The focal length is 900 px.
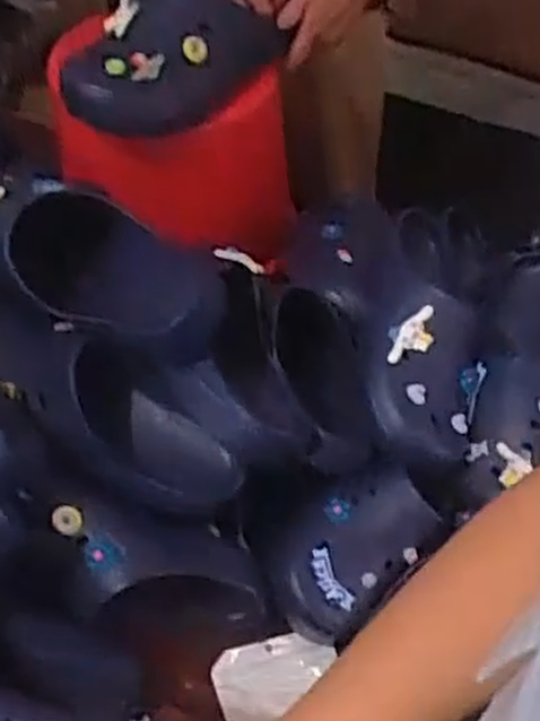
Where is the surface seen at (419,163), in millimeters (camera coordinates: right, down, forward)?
(261, -334, 1587)

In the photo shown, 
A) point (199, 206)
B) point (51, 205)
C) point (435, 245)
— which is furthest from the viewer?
point (199, 206)

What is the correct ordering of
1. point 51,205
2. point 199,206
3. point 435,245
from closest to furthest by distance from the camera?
point 51,205, point 435,245, point 199,206

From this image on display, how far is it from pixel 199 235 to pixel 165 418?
0.453 m

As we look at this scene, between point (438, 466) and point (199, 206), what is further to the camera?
point (199, 206)

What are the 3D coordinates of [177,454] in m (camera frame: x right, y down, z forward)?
(-0.081, 0.086, 0.817)

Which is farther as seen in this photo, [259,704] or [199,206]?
[199,206]

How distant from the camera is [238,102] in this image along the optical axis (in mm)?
1018

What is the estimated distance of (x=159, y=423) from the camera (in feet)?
2.699

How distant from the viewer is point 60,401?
0.815 m

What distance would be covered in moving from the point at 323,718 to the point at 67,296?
17.96 inches

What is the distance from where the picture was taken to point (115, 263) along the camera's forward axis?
770mm

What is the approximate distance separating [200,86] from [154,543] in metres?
0.502

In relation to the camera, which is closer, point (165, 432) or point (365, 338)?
point (165, 432)

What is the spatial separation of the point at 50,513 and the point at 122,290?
0.196 meters

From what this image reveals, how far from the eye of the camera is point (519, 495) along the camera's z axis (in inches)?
16.74

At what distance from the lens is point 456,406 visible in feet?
2.828

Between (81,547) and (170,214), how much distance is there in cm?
53.3

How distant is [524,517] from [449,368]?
0.459m

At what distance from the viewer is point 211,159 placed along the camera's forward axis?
1.096 m

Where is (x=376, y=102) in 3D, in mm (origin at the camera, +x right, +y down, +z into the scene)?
(184, -425, 1569)

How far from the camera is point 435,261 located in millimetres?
910

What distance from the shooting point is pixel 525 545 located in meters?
0.408
